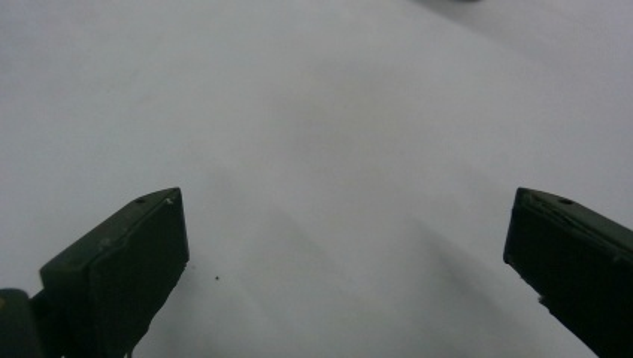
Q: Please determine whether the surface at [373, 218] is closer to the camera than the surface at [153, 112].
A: Yes
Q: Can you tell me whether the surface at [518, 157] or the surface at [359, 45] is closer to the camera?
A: surface at [518, 157]
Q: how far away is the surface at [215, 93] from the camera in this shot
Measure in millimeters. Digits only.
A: 146
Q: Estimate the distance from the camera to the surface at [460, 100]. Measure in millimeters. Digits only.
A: 144
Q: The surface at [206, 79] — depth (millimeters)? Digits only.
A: 150
